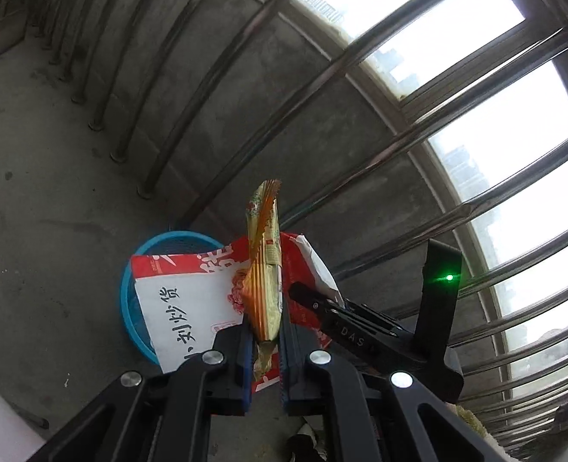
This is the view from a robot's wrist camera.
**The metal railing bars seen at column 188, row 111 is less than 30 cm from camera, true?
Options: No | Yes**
No

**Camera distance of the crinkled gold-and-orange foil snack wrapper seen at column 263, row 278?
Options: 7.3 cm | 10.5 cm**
10.5 cm

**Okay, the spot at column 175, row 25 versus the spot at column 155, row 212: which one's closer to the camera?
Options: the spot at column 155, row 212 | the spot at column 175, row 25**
the spot at column 175, row 25

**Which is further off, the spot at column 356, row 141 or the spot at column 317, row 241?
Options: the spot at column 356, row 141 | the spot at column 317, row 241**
the spot at column 317, row 241

